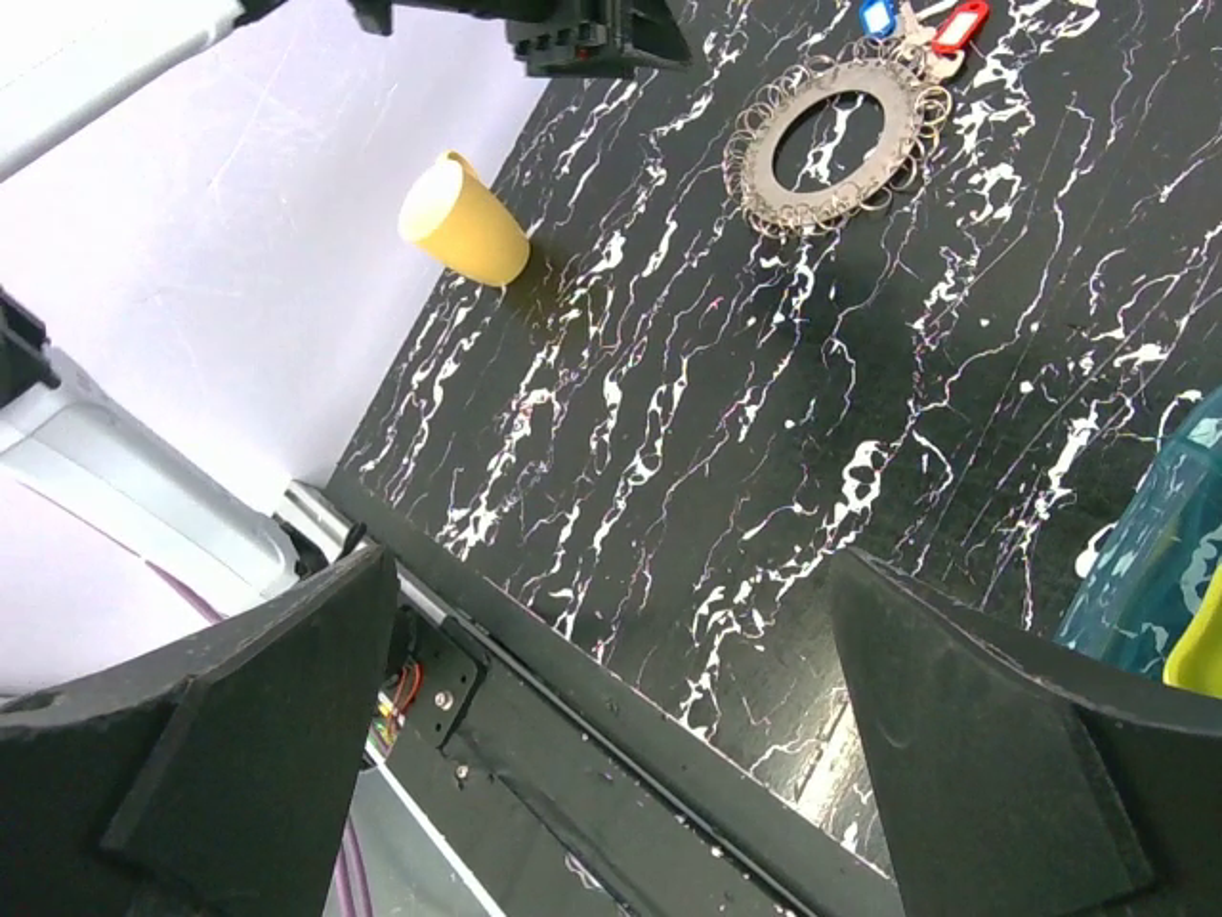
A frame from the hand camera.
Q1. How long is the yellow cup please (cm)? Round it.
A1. 12 cm

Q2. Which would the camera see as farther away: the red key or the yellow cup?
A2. the yellow cup

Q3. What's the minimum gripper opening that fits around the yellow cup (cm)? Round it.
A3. 7 cm

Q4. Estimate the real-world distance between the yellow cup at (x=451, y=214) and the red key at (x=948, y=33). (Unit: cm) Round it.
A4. 40 cm

